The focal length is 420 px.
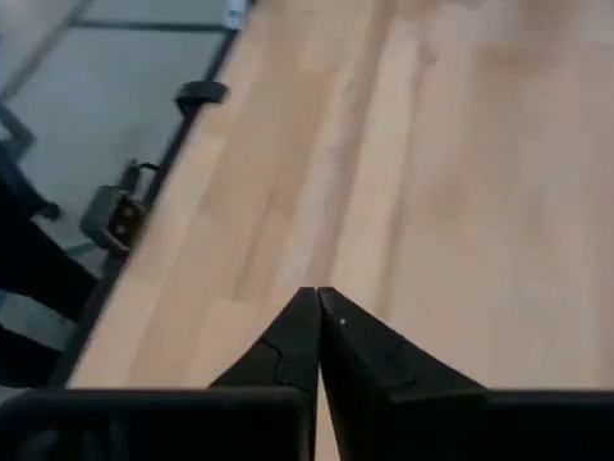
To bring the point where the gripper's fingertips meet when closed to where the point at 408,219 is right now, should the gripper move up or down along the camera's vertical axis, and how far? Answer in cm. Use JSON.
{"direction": "up", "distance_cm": 2.8}

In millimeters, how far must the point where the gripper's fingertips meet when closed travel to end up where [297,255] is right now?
242

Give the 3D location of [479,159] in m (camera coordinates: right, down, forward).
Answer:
(0.154, -0.064, 0.384)

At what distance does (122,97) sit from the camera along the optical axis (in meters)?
1.72

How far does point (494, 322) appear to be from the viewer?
12.14 inches

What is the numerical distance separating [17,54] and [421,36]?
233.4cm

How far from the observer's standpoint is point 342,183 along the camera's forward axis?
1.264 ft

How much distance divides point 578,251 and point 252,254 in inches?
10.08

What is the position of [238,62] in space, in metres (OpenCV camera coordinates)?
(-0.084, -0.203, 0.493)

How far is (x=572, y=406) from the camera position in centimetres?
3.6

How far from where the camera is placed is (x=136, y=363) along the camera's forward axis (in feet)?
1.03

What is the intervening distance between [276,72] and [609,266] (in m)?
0.37

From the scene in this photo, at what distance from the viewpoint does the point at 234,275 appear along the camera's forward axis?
1.136ft

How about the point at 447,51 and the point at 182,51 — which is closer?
the point at 447,51

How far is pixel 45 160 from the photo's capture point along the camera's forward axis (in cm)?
155.7

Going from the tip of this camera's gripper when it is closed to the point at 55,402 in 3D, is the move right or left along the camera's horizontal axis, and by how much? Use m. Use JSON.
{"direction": "left", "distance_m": 0.023}

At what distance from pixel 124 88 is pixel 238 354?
1.77 m

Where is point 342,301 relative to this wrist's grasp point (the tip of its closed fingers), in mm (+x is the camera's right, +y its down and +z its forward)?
(6, -3, -13)

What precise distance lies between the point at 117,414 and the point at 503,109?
0.45 m

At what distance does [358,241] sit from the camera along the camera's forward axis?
1.156ft

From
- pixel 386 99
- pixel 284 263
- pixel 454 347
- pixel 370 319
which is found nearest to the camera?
pixel 370 319

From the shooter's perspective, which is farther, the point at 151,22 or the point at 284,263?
the point at 151,22

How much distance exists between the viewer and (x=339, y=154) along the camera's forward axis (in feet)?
1.32

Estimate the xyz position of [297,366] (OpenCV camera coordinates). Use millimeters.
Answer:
(-2, 21, 64)

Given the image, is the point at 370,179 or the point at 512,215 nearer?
the point at 512,215

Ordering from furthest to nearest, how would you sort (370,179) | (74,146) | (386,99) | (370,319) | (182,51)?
(182,51) > (74,146) > (386,99) > (370,179) > (370,319)

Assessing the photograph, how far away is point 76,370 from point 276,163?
25.4 cm
